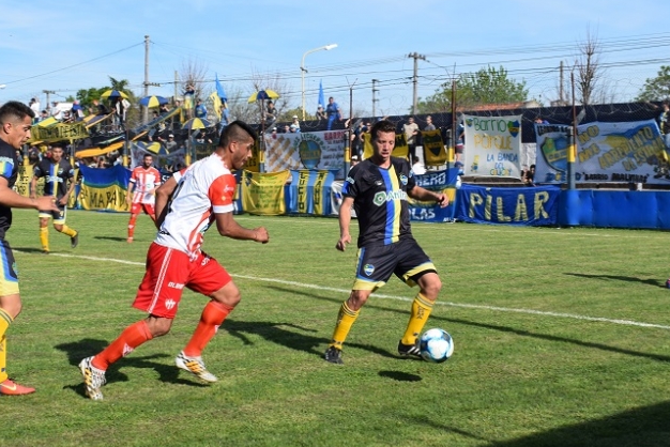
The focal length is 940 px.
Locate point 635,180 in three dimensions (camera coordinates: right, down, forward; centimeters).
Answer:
(797, -116, 2528)

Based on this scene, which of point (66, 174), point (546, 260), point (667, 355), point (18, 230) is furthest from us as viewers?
point (18, 230)

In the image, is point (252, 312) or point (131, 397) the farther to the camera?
point (252, 312)

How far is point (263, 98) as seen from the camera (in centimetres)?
3635

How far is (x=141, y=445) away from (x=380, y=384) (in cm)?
221

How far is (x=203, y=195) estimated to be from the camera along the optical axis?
674 centimetres

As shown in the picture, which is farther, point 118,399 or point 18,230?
point 18,230

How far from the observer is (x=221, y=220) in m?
6.64

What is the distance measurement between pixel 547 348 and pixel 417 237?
13.6 metres

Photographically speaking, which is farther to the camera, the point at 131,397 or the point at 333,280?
the point at 333,280

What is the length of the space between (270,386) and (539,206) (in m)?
20.4

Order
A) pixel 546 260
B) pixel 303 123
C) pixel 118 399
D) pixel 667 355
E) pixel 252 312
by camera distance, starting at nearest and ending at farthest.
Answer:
pixel 118 399 → pixel 667 355 → pixel 252 312 → pixel 546 260 → pixel 303 123

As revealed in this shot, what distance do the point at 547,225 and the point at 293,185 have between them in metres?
9.54

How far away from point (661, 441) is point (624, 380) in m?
1.64

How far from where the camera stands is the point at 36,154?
2092 centimetres

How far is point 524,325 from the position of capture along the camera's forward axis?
9.68m

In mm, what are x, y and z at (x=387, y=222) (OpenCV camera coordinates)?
(454, -5, 8116)

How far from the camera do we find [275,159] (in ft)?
112

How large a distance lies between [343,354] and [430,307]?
0.87 m

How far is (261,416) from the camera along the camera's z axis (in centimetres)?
614

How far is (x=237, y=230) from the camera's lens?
6597 mm

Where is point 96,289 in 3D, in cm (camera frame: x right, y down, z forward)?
(-318, 88, 1248)

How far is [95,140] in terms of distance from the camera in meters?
45.9
